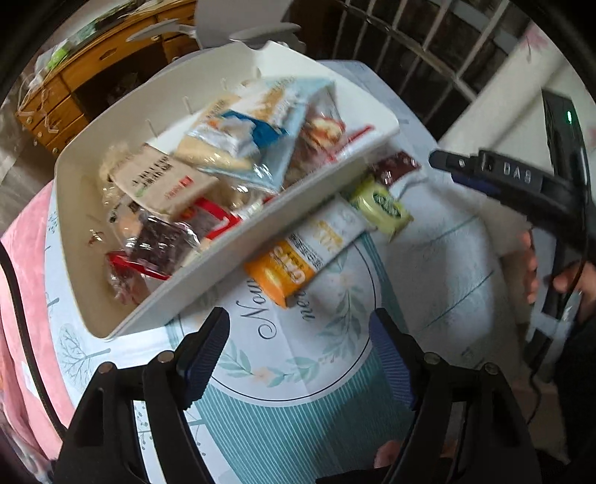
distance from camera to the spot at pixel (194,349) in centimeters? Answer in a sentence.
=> It's 7.8cm away.
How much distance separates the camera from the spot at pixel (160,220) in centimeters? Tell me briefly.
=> Roughly 17.1cm from the viewpoint.
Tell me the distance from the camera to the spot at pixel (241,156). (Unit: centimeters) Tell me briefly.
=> Estimated at 15.8cm.
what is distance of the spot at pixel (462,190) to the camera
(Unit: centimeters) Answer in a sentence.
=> It's about 27.3cm away.
